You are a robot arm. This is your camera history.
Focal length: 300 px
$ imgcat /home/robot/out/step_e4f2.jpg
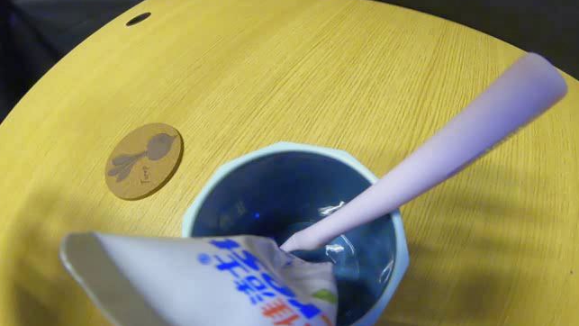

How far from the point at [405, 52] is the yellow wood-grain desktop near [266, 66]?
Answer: Roughly 6 inches in a straight line.
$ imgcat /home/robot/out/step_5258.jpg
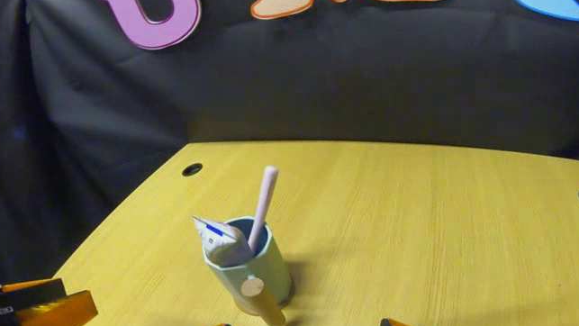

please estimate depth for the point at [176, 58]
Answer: It's roughly 24 inches from the lens.
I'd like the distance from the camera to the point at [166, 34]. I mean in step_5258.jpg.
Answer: I'd say 22 inches.
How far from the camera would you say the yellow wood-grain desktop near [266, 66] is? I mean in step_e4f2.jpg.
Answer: Roughly 11 inches from the viewpoint.
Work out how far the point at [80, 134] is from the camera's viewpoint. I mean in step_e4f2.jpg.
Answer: That's 11 inches.
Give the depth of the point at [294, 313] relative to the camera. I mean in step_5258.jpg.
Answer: Close to 13 inches.
